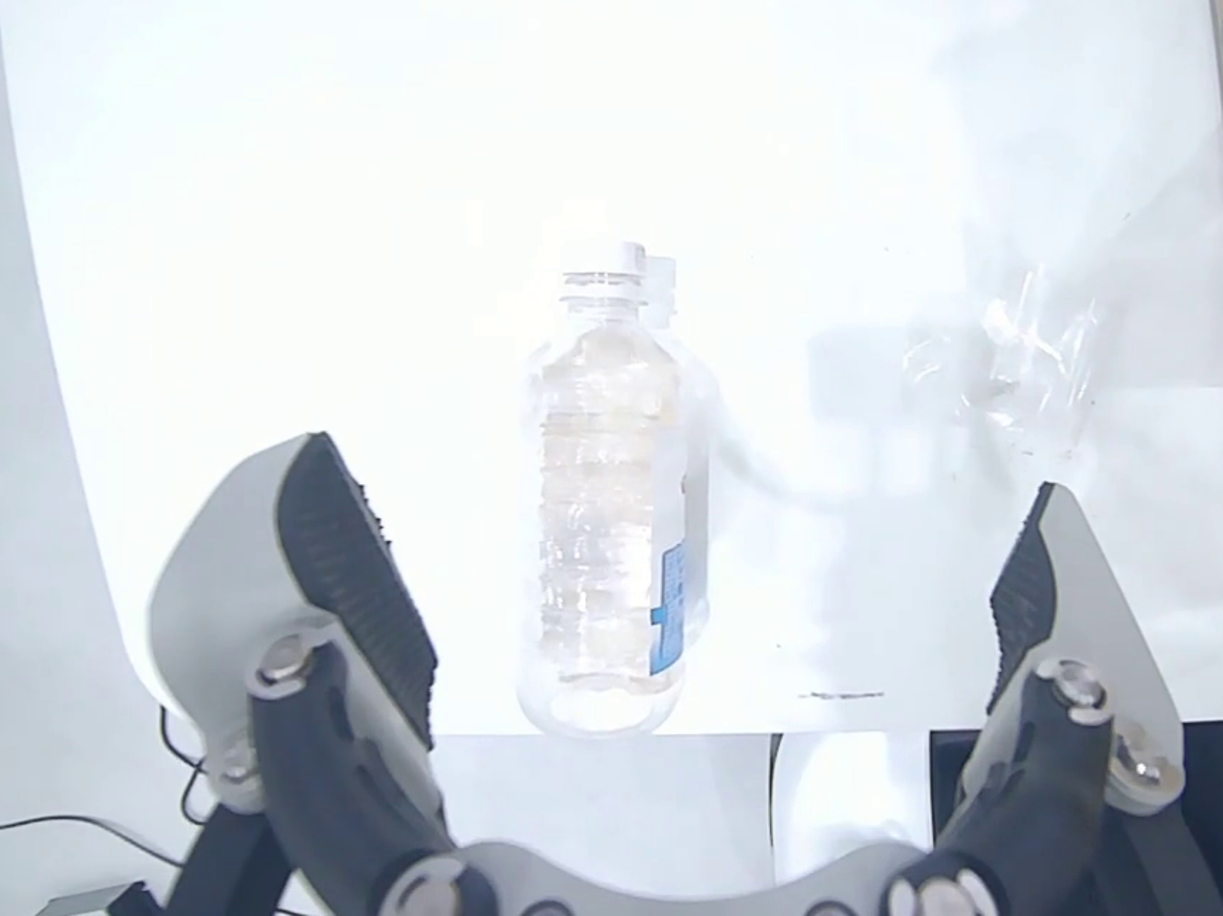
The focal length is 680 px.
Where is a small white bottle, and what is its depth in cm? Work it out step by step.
Pixel: (604, 395)
Endpoints: (528, 487), (682, 491)
Size in the image = √((682 - 528)² + (491 - 487)²) = 154 px
Physical size ≈ 5.1 cm
Distance from the camera = focal length × physical size / size in the image = 680 × 5.1 / 154 = 22.5 cm
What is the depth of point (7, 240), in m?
0.98
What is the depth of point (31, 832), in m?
1.12
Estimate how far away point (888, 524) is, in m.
0.29
